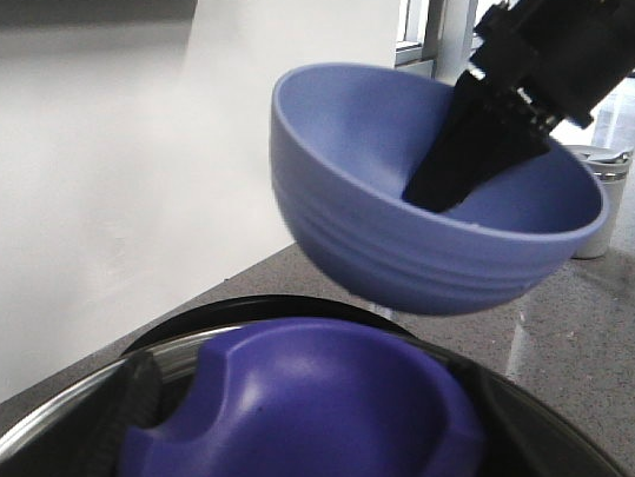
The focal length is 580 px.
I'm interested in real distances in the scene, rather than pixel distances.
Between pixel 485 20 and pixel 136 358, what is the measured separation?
0.250m

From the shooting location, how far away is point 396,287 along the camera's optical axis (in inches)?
8.88

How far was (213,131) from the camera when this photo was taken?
0.549 meters

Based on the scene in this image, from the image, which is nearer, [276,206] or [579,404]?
[579,404]

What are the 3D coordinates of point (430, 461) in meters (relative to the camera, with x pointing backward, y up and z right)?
(-0.086, -0.032, 0.016)

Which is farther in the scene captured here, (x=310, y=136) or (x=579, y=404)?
(x=579, y=404)

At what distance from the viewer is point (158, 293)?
21.83 inches

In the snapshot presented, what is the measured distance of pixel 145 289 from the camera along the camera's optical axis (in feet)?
1.764

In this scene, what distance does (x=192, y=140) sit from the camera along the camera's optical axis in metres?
0.530

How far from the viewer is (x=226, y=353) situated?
97 millimetres

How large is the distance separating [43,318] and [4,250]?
7.1 cm

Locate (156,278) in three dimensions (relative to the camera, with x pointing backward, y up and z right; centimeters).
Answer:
(-54.5, -3.8, -15.2)

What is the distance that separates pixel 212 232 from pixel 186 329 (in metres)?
0.274

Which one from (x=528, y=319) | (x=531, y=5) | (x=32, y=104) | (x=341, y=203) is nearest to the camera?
(x=341, y=203)

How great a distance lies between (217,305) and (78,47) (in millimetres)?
220

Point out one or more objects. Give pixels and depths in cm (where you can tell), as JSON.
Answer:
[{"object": "glass lid", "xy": [291, 432]}, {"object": "light-blue round bowl", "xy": [412, 246], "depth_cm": 20.7}]

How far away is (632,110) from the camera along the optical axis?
151.1cm

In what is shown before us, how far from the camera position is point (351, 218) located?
0.699 ft
